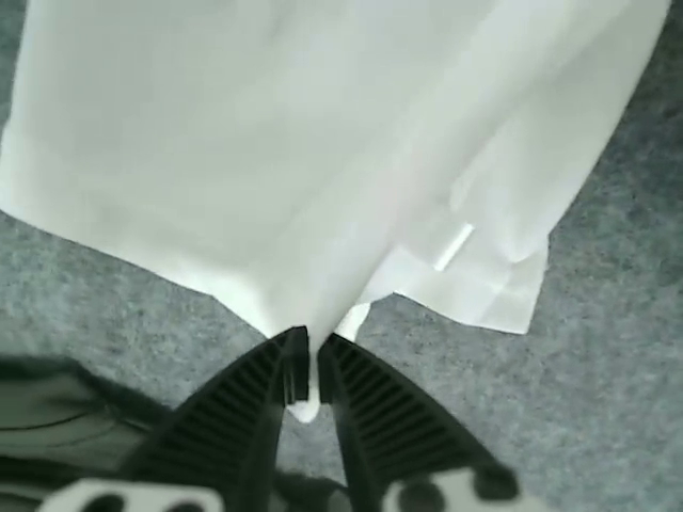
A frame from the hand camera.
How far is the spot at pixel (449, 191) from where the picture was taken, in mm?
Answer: ~133 mm
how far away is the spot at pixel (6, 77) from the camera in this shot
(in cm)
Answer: ~12.7 cm
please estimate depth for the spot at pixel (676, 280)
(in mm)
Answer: ~151 mm
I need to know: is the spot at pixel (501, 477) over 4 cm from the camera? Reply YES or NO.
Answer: YES
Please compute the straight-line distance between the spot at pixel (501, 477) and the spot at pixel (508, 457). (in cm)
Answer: ~11.7 cm
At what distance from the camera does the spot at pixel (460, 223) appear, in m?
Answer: ~0.136 m
